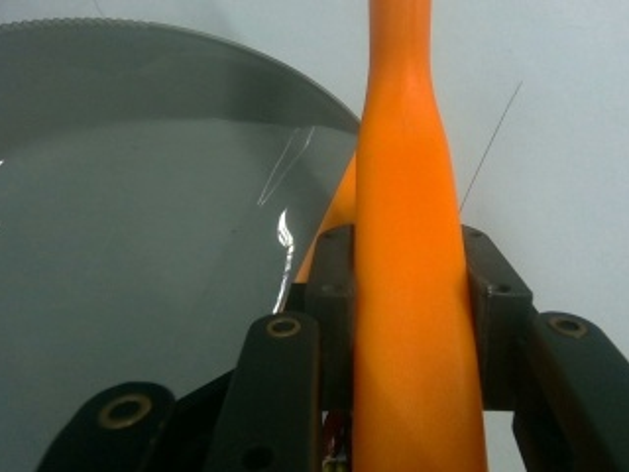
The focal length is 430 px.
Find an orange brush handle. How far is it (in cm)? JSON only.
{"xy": [417, 410], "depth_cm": 7.1}
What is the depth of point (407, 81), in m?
0.114
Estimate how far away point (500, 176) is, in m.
0.183
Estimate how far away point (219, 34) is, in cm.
19.6
